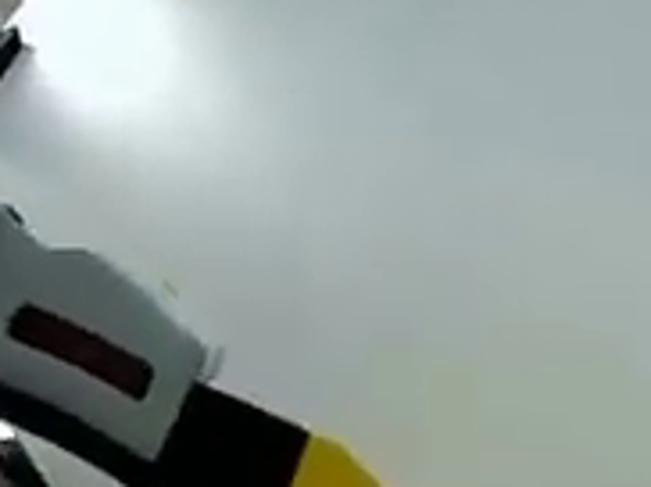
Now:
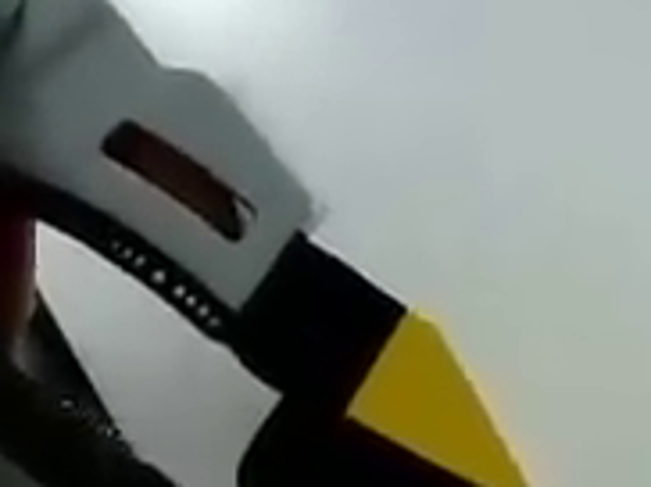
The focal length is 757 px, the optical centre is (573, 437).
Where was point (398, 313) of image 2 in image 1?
[303, 439]
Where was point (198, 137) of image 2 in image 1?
[89, 309]
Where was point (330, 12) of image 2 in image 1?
[246, 131]
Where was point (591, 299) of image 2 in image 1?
[512, 383]
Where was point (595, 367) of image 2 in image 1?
[523, 450]
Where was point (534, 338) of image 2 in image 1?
[463, 430]
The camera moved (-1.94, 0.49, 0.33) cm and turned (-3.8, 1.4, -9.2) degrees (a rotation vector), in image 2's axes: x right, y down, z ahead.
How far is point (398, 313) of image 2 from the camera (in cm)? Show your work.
Match in image 1: (303, 439)
Lens distortion: too large to triangulate
Estimated depth ≈ 12.0 cm
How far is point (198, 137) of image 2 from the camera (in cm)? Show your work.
Match in image 1: (89, 309)
Lens distortion: too large to triangulate
Estimated depth ≈ 9.9 cm
